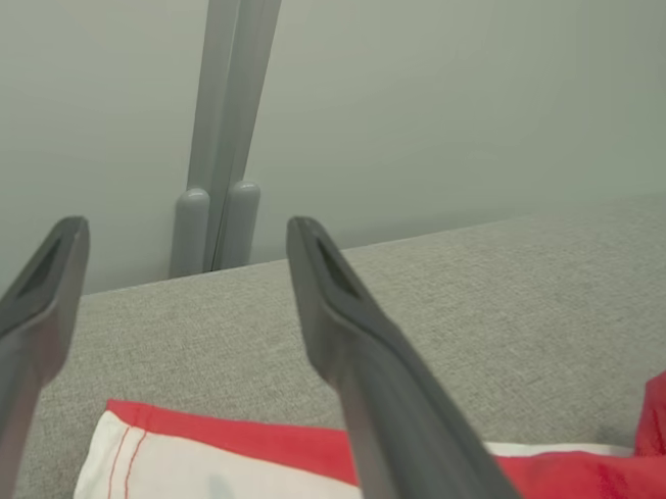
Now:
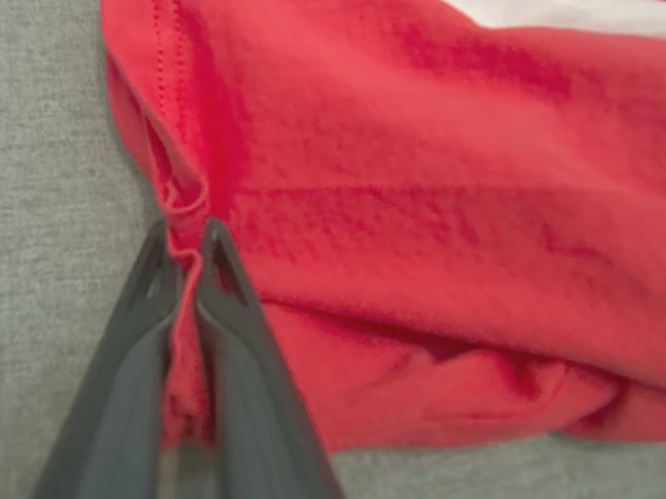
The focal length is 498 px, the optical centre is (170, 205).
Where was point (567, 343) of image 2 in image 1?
out of view
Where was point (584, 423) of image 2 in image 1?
out of view
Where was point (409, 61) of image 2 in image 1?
out of view
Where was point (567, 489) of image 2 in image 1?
out of view
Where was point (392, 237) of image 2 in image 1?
out of view
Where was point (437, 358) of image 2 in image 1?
out of view
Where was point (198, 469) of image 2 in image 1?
out of view
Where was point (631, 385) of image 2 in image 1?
out of view
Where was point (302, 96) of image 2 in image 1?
out of view
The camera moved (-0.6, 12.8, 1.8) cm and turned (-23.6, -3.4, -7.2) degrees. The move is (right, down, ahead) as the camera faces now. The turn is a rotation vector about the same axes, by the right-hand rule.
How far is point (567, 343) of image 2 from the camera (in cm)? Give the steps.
Match in image 1: out of view, so can't triangulate
Depth ≈ 8.4 cm
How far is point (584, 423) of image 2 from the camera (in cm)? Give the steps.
Match in image 1: out of view, so can't triangulate
Depth ≈ 9.2 cm
